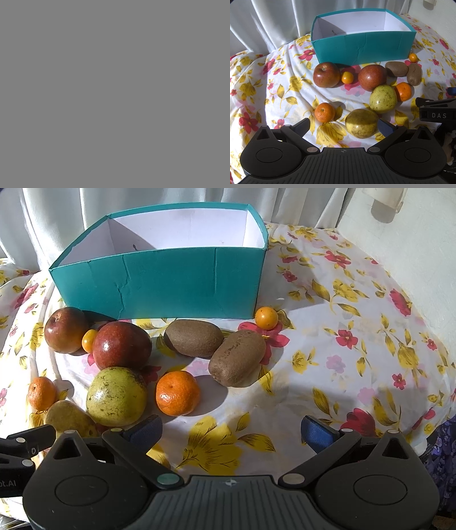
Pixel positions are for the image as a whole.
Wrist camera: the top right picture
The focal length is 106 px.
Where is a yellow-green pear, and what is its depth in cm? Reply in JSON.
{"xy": [361, 123], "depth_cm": 16.8}
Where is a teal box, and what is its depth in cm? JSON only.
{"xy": [363, 47], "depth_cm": 23.7}
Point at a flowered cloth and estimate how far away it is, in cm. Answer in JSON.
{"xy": [272, 90], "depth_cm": 29.5}
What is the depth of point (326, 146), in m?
0.201
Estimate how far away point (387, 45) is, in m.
0.237
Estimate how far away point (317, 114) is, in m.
0.210
